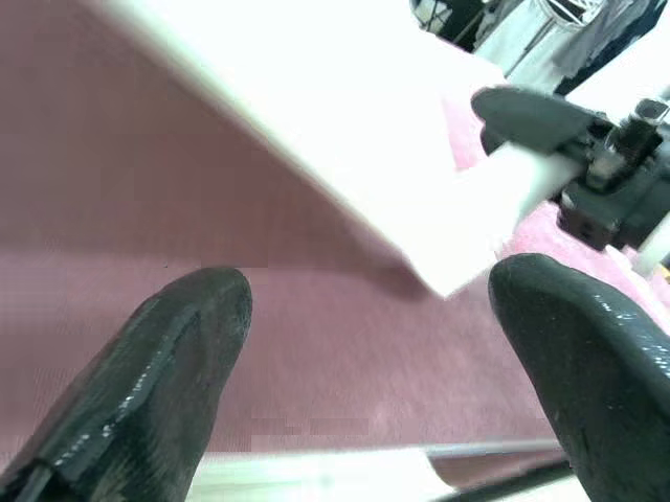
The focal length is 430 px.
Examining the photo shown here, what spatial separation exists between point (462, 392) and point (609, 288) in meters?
0.157

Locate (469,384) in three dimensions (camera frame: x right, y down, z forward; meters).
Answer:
(0.065, 0.070, 0.220)

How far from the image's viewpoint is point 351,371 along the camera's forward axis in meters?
0.193

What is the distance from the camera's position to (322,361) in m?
0.189

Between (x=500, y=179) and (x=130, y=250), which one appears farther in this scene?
(x=500, y=179)

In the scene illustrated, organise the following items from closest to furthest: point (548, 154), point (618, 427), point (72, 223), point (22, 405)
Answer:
1. point (618, 427)
2. point (22, 405)
3. point (72, 223)
4. point (548, 154)

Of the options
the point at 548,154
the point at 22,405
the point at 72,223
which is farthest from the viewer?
the point at 548,154

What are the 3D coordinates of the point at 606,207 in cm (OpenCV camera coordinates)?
(12.8, -1.9, 20.8)

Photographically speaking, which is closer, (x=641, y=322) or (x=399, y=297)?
(x=641, y=322)

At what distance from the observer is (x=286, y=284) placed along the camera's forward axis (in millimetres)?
207

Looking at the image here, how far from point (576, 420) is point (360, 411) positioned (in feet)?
0.401

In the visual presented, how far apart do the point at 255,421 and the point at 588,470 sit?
119 mm

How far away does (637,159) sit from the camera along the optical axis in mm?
198

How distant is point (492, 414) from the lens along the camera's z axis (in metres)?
0.214

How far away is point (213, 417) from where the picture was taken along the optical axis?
0.080 m

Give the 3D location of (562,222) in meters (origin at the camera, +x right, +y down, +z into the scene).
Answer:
(0.120, -0.014, 0.234)

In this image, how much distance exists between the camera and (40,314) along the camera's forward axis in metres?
0.145

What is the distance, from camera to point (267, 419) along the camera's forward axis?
161mm

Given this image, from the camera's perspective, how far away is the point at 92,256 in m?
0.167

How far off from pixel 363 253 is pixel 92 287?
139mm

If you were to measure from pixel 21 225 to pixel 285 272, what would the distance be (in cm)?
10.9

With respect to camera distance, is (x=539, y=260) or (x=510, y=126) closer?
(x=539, y=260)

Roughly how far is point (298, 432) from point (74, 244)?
11.4 cm
